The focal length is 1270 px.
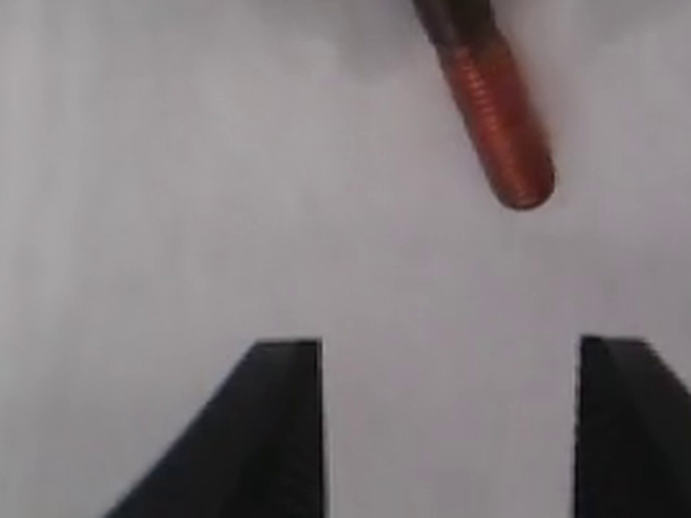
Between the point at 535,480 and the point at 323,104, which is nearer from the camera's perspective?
the point at 323,104

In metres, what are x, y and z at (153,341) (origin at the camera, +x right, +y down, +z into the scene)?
(-0.028, 0.012, 0.195)

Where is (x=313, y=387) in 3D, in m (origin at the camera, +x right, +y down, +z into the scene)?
(-0.003, 0.011, 0.109)

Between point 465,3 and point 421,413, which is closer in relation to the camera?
point 465,3

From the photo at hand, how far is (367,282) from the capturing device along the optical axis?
0.634ft

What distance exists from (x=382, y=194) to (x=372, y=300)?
0.02 m

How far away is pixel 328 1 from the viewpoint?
17.1cm

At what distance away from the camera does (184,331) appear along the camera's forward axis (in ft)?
0.64

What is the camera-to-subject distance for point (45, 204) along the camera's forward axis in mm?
182

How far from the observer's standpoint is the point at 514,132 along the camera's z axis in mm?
178

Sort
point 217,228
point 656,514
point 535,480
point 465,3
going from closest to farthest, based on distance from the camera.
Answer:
point 656,514, point 465,3, point 217,228, point 535,480

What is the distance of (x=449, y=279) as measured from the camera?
19.4 centimetres

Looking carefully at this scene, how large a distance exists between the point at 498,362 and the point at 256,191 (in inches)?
1.92

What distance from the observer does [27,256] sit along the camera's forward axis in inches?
7.32

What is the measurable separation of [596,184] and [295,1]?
5.4 centimetres

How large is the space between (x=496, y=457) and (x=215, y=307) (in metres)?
0.05

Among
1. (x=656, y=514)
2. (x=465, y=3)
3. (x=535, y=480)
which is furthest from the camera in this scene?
(x=535, y=480)

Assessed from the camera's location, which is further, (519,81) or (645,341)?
(645,341)

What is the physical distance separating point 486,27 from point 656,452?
0.09 meters

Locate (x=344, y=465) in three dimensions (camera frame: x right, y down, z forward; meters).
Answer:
(0.000, 0.032, 0.210)

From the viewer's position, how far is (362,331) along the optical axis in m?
0.20

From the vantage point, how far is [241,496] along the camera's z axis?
0.09 metres

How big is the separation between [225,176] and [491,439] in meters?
0.06
